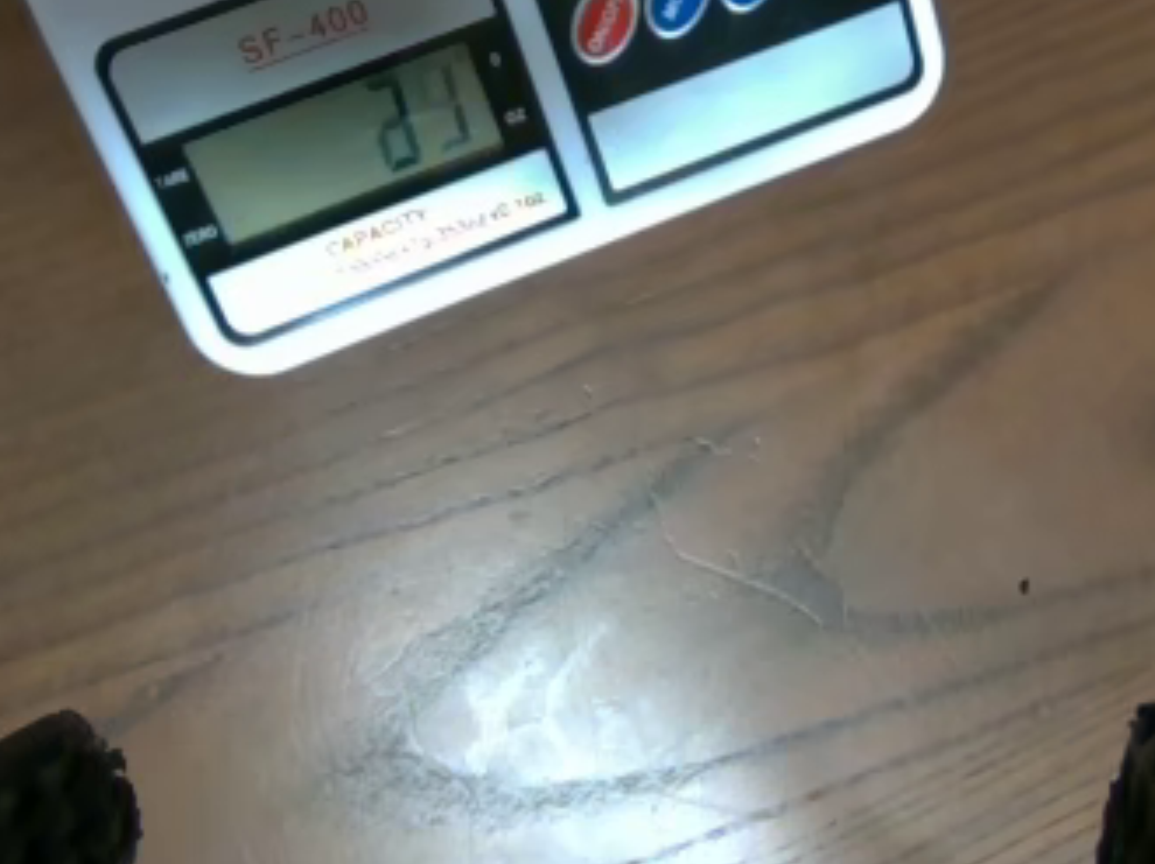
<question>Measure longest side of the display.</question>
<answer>5.1 cm.</answer>
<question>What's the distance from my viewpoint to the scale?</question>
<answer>19.6 cm.</answer>
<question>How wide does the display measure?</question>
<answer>1.9 cm.</answer>
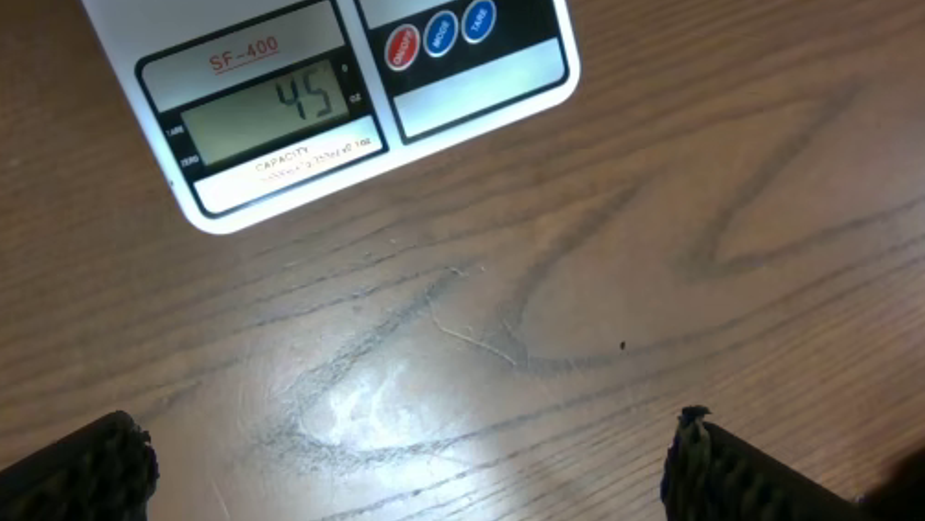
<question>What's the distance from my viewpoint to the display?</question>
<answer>19.8 cm.</answer>
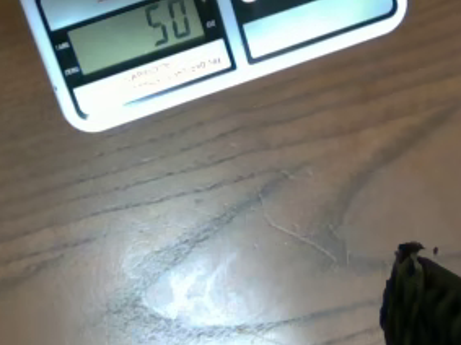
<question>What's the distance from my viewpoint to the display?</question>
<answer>21.1 cm.</answer>
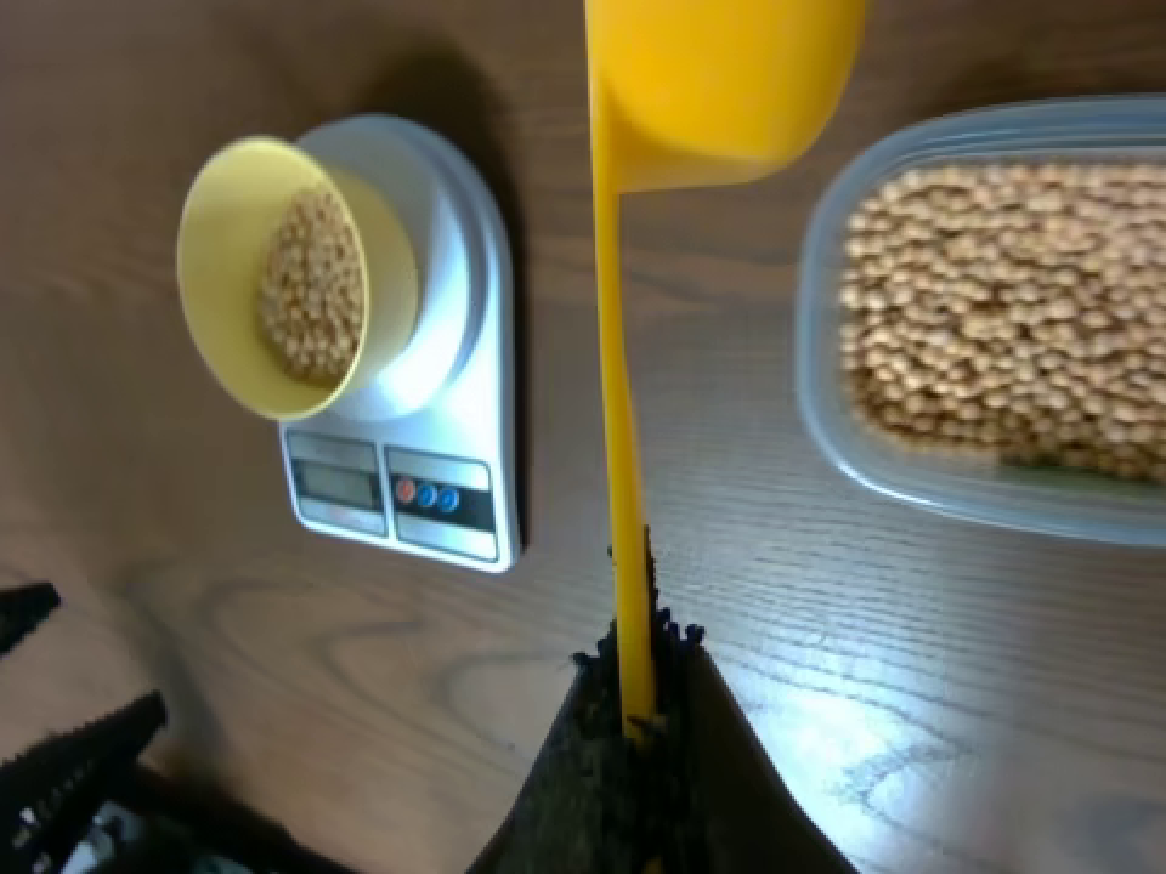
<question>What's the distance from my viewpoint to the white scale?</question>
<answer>40.6 cm.</answer>
